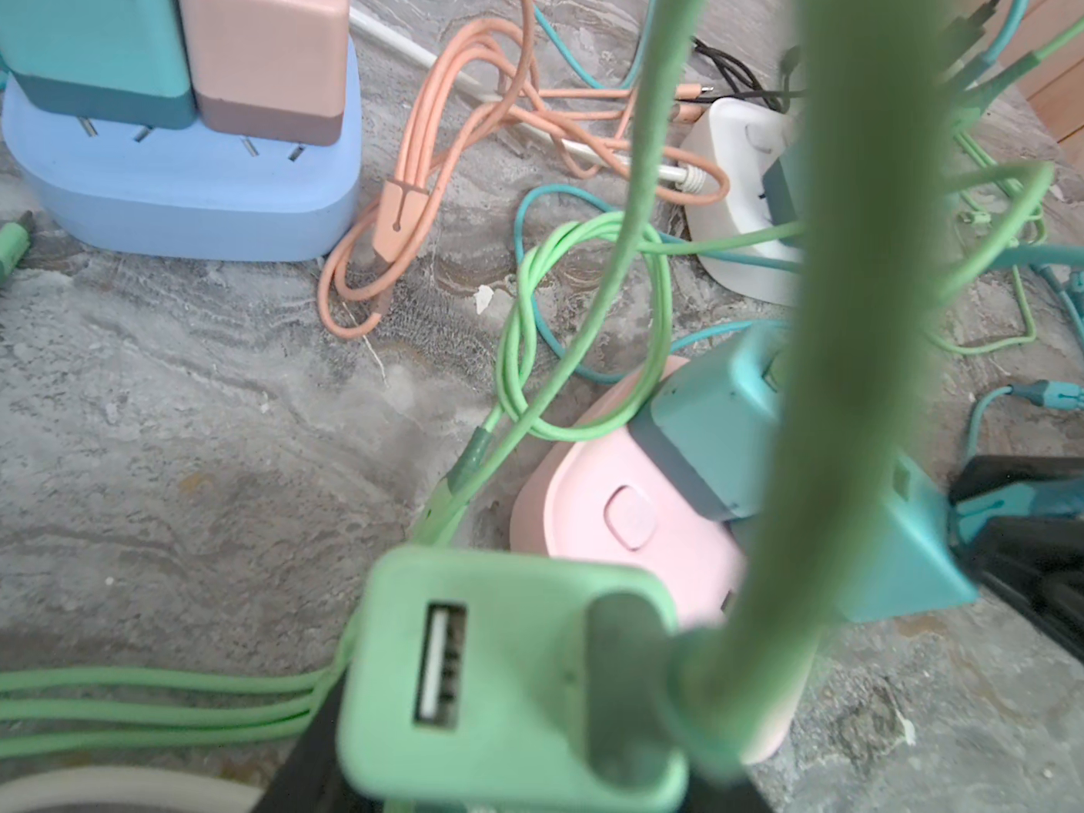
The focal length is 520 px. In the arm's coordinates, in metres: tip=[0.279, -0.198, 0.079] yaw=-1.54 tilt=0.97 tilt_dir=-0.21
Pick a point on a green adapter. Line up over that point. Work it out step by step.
Green adapter: pixel (511, 650)
Spot straight below the gripper: (500, 661)
Gap right in the picture ≈ -0.010 m, after correcting for the viewing angle (in raw pixels, the point is right of the landing spot)
Gap up in the picture ≈ 0.002 m
Picture right, in the arm's axes = (cos(yaw), sin(yaw)) = (cos(-1.54), sin(-1.54)) = (0.031, -1.000)
Picture up, in the arm's axes = (-sin(yaw), cos(yaw)) = (1.000, 0.031)
Move = gap right * picture right + gap up * picture up = -0.010 * (0.031, -1.000) + 0.002 * (1.000, 0.031) = (0.002, 0.010) m
Goal = tip + move = (0.279, -0.198) + (0.002, 0.010) = (0.281, -0.188) m
Distance to move = sqrt(0.002^2 + 0.010^2) = 0.010 m
Lined up before moving (within 0.02 m)? 0.010 < 0.02, so yes
